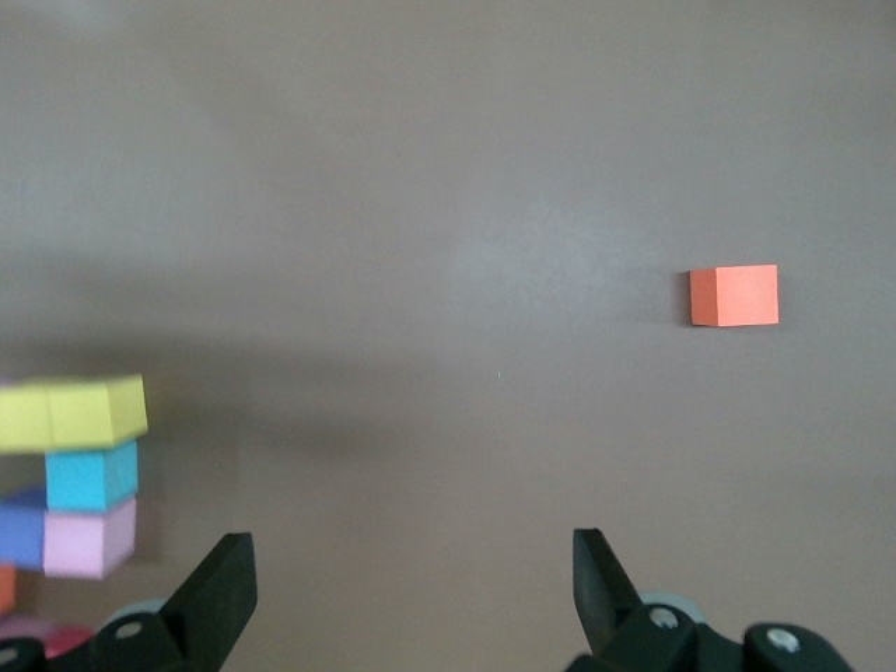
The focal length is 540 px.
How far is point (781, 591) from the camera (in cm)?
61.1
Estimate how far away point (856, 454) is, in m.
0.601
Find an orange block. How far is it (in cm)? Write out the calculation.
Location: (730, 294)
Edge pixels: (733, 266), (735, 324)
Apparent span = sqrt((735 - 733)^2 + (324 - 266)^2) = 58 px
True span ≈ 5.8 cm
Depth = focal length * true span / apparent span = 540 * 5.8 / 58 = 54.0 cm
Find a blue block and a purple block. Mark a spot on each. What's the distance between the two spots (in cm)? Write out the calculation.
Blue block: pixel (91, 482), depth ≈ 53.9 cm
Purple block: pixel (86, 545), depth ≈ 54.7 cm
Offset across the image ≈ 6.7 cm
Depth offset = 54.7 - 53.9 = 0.8 cm
Total distance = sqrt(offset across the image^2 + depth offset^2) = sqrt(6.7^2 + 0.8^2) = 6.7 cm
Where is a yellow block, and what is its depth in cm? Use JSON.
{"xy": [73, 413], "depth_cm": 53.5}
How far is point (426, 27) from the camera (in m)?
0.572
